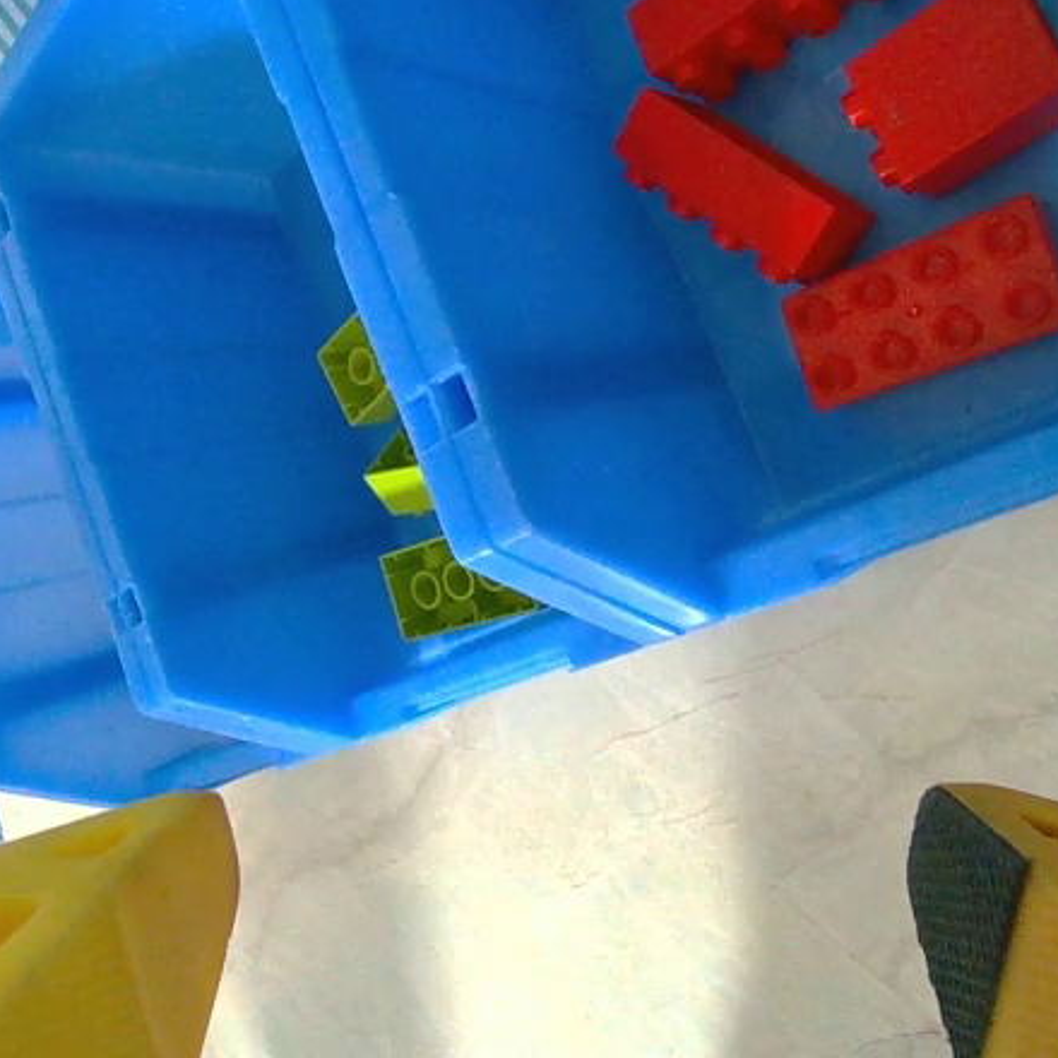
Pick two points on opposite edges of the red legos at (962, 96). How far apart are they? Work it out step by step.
Actual size ≈ 3.7 cm
Edge pixels: (915, 17), (1000, 160)
Size in the image = sqrt((1000 - 915)^2 + (160 - 17)^2) = 166 px
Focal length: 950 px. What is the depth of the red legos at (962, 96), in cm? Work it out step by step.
Depth = focal length * actual size / size in the image = 950 * 3.7 / 166 = 21.2 cm
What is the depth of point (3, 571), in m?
0.408
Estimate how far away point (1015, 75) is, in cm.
19.8
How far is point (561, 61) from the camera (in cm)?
27.3
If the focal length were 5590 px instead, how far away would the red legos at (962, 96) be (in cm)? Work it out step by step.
Depth = focal length * actual size / size in the image = 5590 * 3.7 / 166 = 124.6 cm
